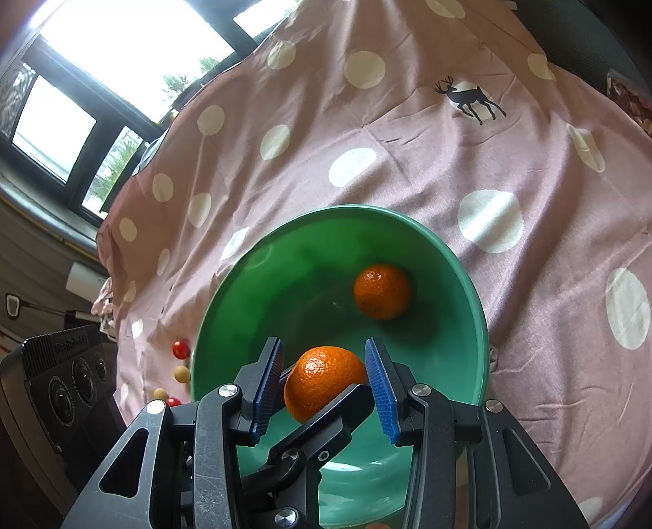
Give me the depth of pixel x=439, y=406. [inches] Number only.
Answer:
2.6
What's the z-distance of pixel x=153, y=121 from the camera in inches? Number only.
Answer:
31.0
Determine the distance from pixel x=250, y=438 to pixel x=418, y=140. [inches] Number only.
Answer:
12.6
